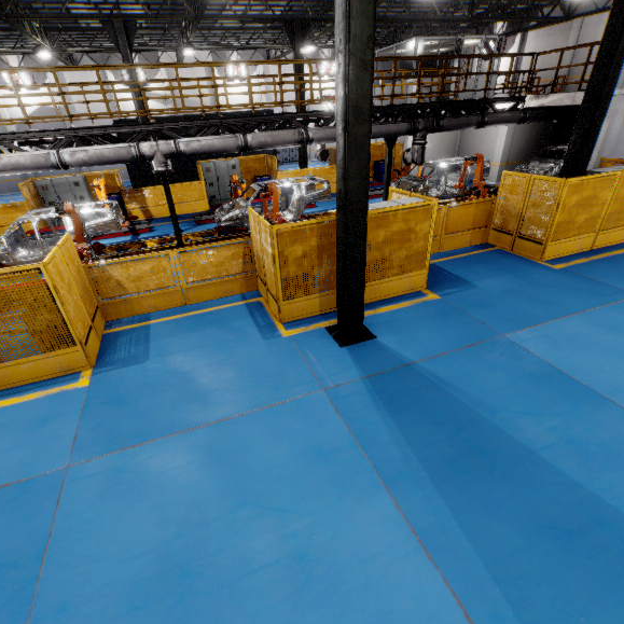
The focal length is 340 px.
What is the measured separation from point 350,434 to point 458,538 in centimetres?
180

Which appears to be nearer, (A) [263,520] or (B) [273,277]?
(A) [263,520]

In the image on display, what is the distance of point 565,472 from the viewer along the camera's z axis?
4466 millimetres

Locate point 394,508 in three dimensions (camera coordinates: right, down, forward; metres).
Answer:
(0.99, 2.37, 4.11)

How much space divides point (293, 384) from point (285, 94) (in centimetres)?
3368

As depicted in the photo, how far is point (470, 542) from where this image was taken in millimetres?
3757

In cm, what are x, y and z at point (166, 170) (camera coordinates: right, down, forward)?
(-426, -410, 1006)

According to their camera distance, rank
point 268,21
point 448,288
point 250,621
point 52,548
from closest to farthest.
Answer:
point 250,621, point 52,548, point 448,288, point 268,21

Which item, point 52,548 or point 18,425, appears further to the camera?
point 18,425

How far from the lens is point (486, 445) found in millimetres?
4859

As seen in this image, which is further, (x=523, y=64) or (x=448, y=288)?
(x=523, y=64)

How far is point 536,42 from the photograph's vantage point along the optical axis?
24974mm

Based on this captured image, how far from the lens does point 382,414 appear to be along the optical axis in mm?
5428

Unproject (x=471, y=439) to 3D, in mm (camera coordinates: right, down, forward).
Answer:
(2272, 1831, 4964)

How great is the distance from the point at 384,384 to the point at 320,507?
249 cm

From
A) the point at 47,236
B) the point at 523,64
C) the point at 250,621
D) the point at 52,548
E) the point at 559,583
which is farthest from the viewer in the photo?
the point at 523,64

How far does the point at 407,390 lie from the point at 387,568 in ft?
9.24

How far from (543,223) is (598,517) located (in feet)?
27.9

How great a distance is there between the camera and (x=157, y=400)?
19.3ft

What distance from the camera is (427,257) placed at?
8.78 m

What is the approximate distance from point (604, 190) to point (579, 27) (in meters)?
20.2

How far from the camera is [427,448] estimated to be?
15.9 feet

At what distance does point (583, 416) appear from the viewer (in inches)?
207
